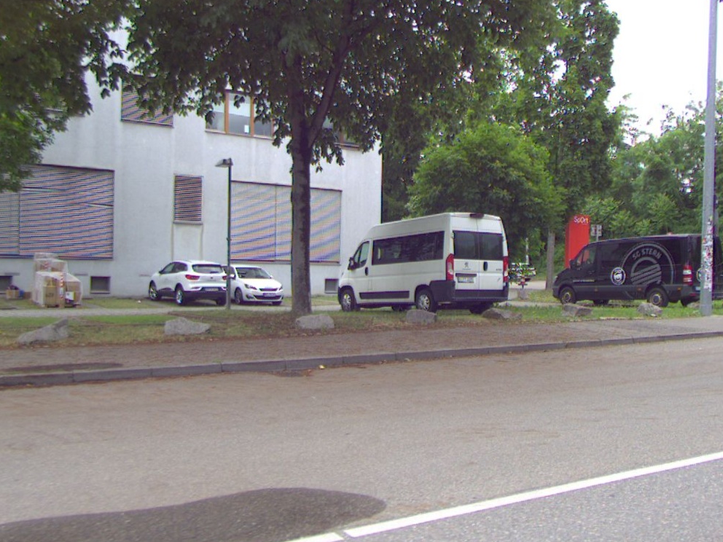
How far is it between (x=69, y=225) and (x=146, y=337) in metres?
18.2

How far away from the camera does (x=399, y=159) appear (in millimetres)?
43364

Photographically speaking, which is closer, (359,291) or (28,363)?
(28,363)

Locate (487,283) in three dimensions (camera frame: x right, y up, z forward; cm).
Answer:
(312, -29, 1803)

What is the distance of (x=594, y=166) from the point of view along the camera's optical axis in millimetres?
32091

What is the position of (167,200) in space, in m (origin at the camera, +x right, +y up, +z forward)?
(-8.09, 2.83, 29.66)

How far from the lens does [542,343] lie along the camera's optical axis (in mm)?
13318

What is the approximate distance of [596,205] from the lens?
57.4m

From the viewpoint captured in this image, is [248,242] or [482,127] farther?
[248,242]

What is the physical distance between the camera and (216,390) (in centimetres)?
804

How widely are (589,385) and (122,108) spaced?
2453 centimetres

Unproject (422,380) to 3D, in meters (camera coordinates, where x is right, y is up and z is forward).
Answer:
(0.76, -1.33, 9.07)

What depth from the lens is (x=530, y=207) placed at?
20539mm

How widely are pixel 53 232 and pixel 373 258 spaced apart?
14.4 m

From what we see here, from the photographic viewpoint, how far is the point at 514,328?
14.4 meters

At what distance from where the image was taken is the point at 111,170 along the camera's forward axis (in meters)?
28.3

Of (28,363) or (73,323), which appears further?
(73,323)

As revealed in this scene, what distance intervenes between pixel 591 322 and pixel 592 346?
311cm

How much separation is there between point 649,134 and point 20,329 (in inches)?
2263

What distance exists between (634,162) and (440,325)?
5186 centimetres

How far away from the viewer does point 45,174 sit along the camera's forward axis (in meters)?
27.0

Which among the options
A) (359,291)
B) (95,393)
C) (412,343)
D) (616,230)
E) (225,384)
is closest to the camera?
(95,393)

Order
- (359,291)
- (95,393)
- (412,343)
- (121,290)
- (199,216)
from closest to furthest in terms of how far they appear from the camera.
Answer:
(95,393)
(412,343)
(359,291)
(121,290)
(199,216)
